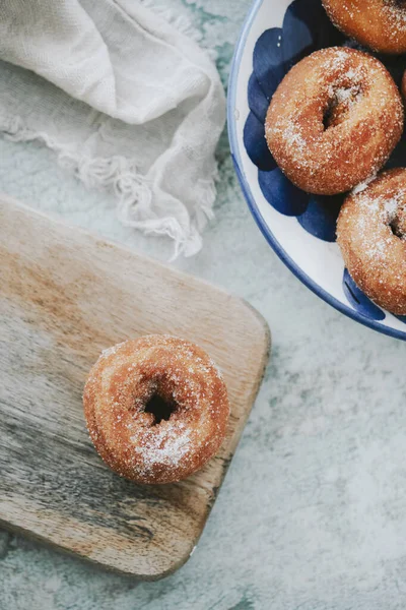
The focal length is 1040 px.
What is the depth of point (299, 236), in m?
0.602
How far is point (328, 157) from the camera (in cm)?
55.6
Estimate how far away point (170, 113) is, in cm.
63.1
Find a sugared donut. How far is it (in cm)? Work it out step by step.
Location: (155, 408)
Endpoints: (134, 341), (179, 480)
Apparent span = sqrt((179 - 134)^2 + (480 - 341)^2) = 146 px
True span ≈ 7.9 cm
Depth = focal length * true span / apparent span = 1040 * 7.9 / 146 = 56.3 cm
